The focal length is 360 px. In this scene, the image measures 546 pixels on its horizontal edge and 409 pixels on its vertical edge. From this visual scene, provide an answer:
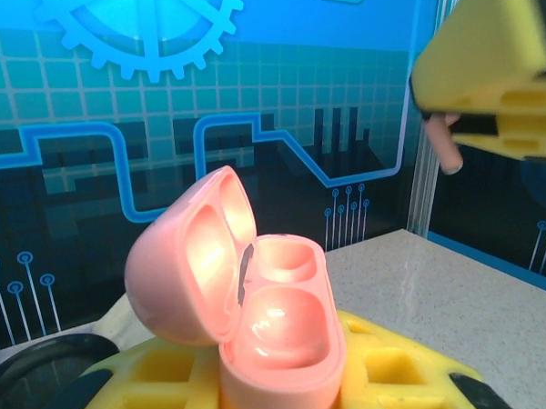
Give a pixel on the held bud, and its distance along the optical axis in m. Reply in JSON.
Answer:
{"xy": [445, 150], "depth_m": 0.107}

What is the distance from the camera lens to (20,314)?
48.3cm

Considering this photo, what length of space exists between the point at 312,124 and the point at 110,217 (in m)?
0.378

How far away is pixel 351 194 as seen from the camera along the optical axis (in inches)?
29.75

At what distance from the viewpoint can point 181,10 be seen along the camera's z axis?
0.485 metres

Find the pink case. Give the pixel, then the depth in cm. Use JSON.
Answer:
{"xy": [278, 351], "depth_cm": 6.1}

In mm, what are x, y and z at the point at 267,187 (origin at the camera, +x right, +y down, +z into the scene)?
(-9, -30, 641)

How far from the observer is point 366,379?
0.059 metres

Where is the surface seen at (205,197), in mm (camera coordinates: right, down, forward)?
(-13, -1, 69)

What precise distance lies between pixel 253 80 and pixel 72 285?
0.414 metres

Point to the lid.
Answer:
(196, 254)

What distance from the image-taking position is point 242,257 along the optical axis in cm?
8.4

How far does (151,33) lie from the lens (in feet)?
1.553

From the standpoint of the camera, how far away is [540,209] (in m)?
0.659

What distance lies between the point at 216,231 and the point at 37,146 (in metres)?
0.471

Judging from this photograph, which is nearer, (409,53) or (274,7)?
(274,7)

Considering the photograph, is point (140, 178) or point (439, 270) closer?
point (140, 178)

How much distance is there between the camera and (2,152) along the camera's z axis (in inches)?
16.69

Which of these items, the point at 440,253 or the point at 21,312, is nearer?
the point at 21,312

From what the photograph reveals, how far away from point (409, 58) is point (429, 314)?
0.513 m
